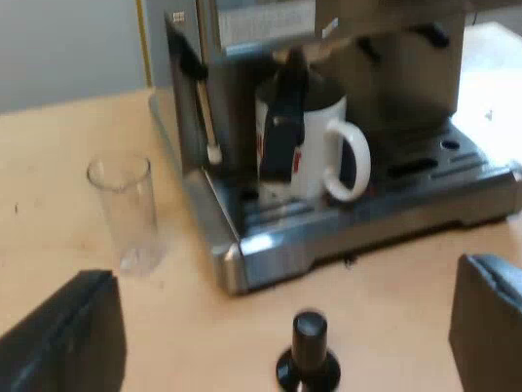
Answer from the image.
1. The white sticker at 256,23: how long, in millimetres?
Looks like 68 mm.
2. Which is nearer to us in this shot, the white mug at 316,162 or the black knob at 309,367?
The black knob is closer to the camera.
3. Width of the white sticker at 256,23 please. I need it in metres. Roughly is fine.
Looks like 0.02 m.
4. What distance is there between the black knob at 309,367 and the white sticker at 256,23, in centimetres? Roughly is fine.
Approximately 25 cm.
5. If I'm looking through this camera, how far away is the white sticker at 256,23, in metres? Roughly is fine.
0.40 m from the camera.
